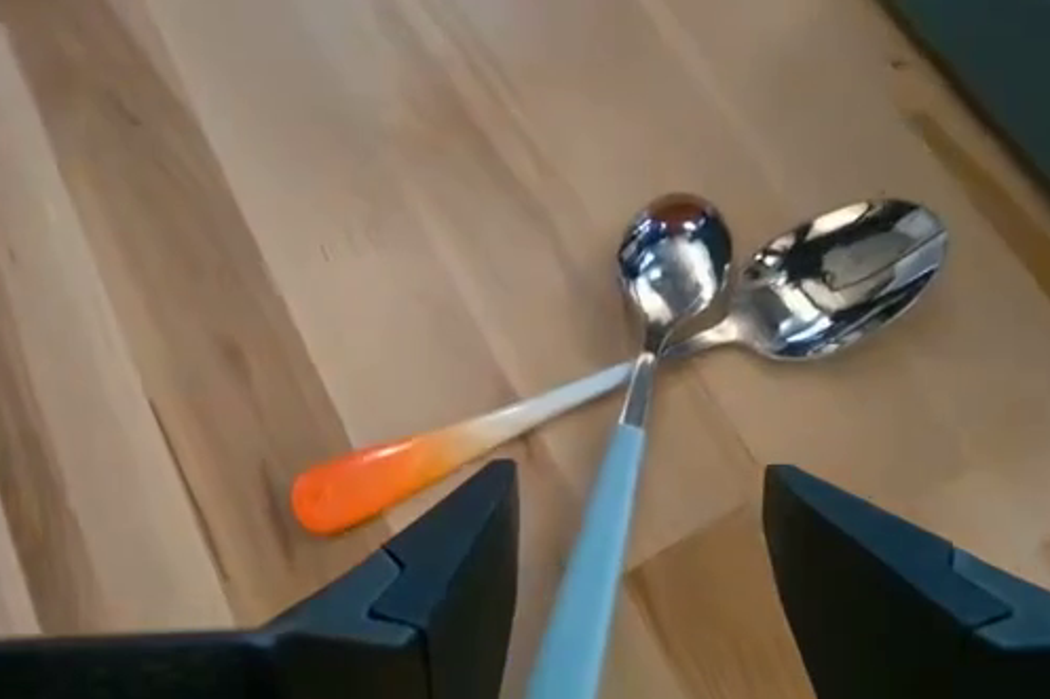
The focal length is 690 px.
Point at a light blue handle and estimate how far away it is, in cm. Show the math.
Location: (588, 569)
Opposite edges: (561, 585), (615, 596)
Size in the image = sqrt((615 - 561)^2 + (596 - 585)^2) = 55 px
True size ≈ 1.3 cm
Distance = focal length * true size / size in the image = 690 * 1.3 / 55 = 16.3 cm
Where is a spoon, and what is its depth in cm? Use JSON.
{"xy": [841, 273], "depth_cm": 16.4}
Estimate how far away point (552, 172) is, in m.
0.196
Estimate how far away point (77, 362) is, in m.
0.187
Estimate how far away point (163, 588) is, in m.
0.170
